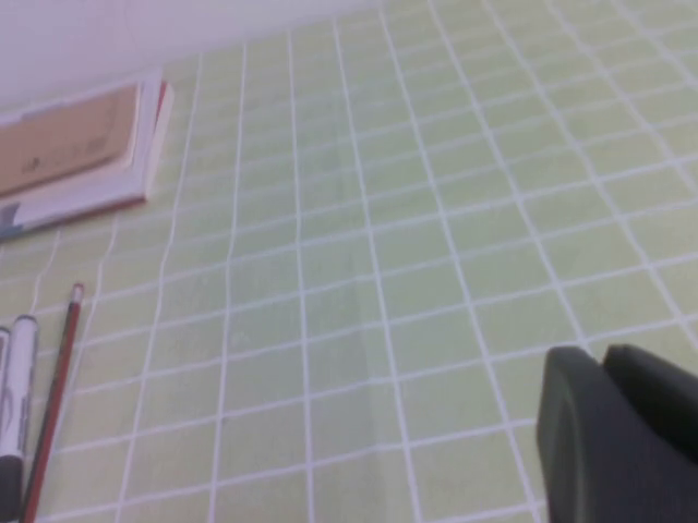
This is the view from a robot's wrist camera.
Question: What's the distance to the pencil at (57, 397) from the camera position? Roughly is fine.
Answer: 38 centimetres

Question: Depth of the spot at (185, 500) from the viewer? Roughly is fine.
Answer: 31 centimetres

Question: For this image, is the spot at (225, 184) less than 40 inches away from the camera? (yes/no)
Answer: Yes

